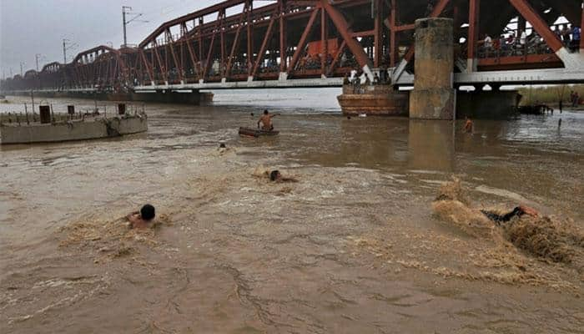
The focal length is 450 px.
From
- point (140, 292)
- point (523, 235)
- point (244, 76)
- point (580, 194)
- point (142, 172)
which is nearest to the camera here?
point (140, 292)

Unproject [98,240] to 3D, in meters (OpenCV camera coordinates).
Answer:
(-2.82, 1.08, 6.62)

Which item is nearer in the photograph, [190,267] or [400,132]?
[190,267]

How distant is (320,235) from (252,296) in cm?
219

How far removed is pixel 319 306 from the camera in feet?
15.1

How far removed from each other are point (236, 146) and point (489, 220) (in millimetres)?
11674

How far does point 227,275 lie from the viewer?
17.6 ft

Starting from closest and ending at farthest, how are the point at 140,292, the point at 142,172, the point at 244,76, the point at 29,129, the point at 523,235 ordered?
the point at 140,292, the point at 523,235, the point at 142,172, the point at 29,129, the point at 244,76

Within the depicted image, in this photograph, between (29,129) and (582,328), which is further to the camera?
(29,129)

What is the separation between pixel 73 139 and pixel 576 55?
23.3m

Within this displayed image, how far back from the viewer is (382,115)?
98.4ft

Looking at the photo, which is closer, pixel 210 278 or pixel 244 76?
pixel 210 278

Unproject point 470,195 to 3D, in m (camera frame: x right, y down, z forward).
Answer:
(3.64, 0.59, 9.27)

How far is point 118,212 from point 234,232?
8.21 ft

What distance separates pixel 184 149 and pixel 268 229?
1051cm

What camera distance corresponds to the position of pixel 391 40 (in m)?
30.8

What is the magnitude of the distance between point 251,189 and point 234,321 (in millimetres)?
5515

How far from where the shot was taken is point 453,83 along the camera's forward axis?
26734mm

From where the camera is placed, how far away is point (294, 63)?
4025 cm

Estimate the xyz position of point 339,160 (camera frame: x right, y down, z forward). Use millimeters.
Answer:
(1468, -192, 13875)

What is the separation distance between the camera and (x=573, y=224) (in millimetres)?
7137

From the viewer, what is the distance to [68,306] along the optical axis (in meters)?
4.64

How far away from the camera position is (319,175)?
11.4 meters
